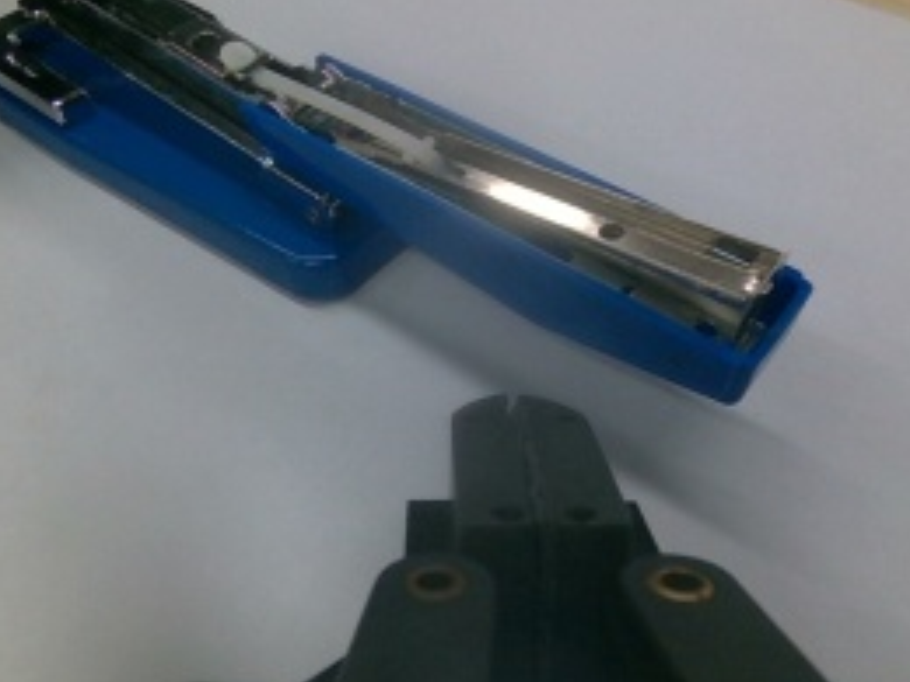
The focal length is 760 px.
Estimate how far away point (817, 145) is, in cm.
19.9
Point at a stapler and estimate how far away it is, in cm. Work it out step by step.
Position in the image: (295, 159)
Edges: (337, 295), (422, 99)
Span in pixels = sqrt((422 - 337)**2 + (295 - 99)**2) = 214 px
Physical span ~ 4.4 cm
Depth = focal length * physical span / span in pixels = 760 * 4.4 / 214 = 15.6 cm
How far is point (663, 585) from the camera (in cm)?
7.2
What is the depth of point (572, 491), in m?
0.083
